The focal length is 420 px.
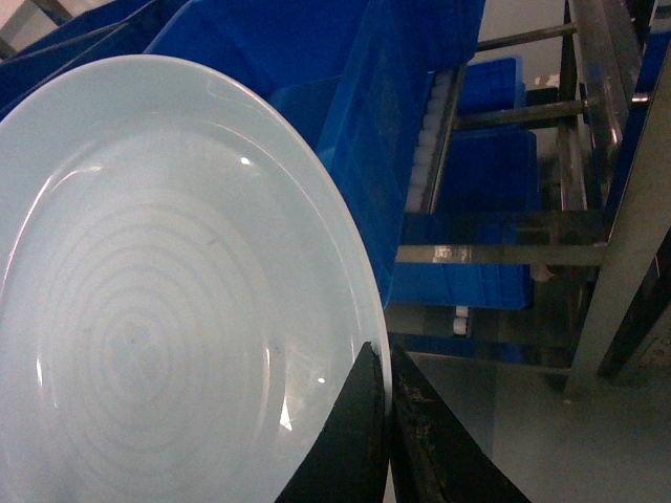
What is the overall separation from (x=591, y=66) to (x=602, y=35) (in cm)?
4.8

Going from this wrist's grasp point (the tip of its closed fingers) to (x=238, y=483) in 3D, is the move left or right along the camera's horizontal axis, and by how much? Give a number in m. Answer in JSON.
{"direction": "left", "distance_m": 0.037}

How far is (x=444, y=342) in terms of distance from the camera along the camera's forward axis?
81.4 cm

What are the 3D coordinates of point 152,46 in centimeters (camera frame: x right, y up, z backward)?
(-24.9, 28.2, -54.9)

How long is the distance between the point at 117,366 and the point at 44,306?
42mm

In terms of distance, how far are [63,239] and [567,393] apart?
0.91 metres

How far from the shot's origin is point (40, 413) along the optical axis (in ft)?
0.47

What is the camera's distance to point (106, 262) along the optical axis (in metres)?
0.14

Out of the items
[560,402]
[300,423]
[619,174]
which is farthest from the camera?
[560,402]

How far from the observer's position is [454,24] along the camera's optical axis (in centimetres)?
58.5

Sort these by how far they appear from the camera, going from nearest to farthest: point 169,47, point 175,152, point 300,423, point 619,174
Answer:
point 300,423 < point 175,152 < point 619,174 < point 169,47

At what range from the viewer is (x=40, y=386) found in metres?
0.15

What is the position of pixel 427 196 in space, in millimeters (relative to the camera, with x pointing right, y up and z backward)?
(103, 78, -508)

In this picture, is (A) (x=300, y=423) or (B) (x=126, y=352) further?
(B) (x=126, y=352)

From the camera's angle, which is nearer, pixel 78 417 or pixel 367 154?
pixel 78 417

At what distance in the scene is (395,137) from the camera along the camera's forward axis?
0.46m

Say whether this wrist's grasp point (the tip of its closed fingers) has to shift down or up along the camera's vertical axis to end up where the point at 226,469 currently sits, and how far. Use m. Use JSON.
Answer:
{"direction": "down", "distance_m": 0.034}

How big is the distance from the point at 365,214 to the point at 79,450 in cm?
28.1

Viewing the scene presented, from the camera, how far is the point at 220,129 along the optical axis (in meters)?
0.12

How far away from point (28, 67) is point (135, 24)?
0.961 ft

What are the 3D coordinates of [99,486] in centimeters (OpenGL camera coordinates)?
(-7.7, -7.2, -13.2)

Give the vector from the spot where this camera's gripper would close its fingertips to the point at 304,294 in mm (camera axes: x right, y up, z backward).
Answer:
(-19, 14, -7)

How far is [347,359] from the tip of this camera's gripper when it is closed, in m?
0.008

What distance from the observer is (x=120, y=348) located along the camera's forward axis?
0.13m

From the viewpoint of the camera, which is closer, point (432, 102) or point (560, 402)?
point (432, 102)

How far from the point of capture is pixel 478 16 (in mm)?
635

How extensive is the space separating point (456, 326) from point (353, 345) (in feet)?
2.52
